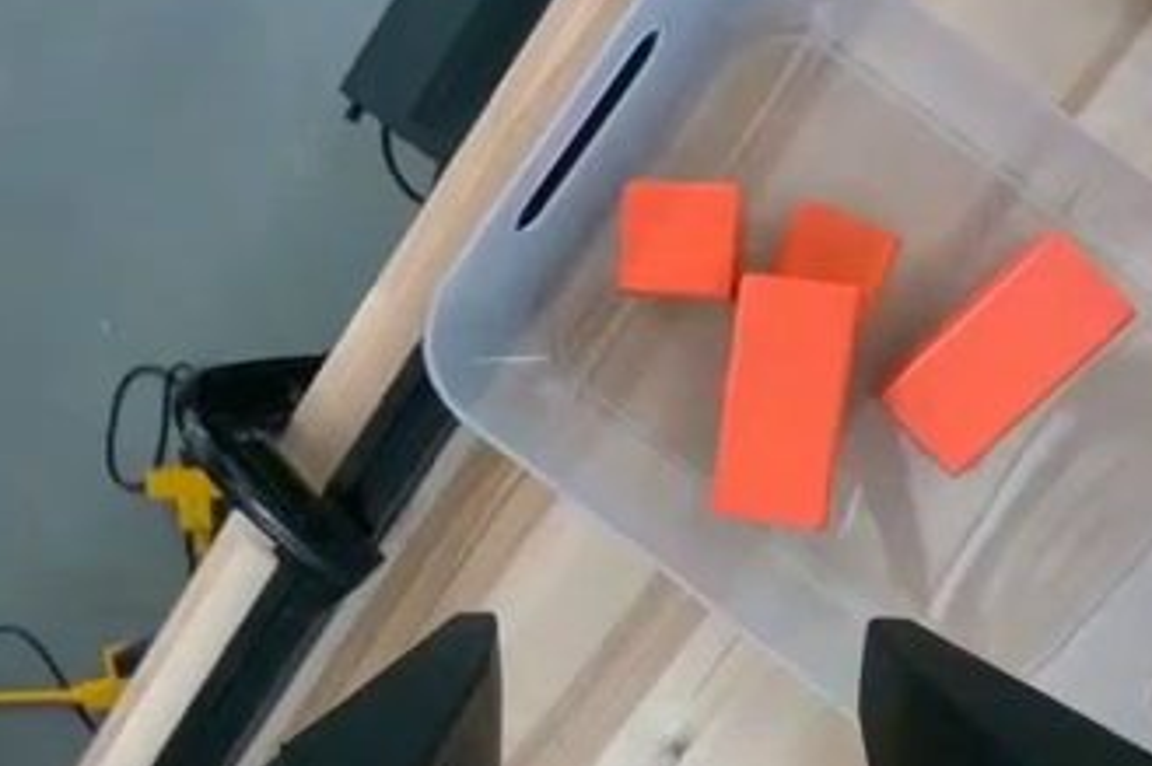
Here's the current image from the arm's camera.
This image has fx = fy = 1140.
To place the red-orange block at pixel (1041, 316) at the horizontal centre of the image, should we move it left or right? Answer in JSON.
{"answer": "left"}

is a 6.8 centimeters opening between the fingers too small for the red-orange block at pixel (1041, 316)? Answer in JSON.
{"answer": false}

